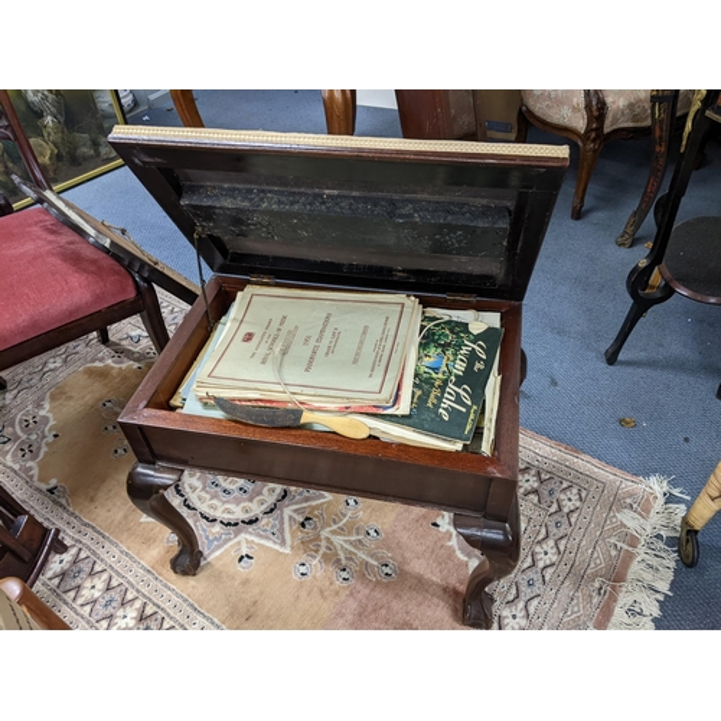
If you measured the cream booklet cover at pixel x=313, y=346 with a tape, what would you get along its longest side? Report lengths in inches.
11.9 inches
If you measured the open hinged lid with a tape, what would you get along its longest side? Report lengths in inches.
21.7 inches
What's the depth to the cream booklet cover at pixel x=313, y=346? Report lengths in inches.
42.7 inches
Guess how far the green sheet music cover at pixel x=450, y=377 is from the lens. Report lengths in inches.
41.2 inches
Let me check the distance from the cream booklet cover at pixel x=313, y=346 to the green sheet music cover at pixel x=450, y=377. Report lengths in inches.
8.0 inches
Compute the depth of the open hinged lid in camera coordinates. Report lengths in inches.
38.9 inches
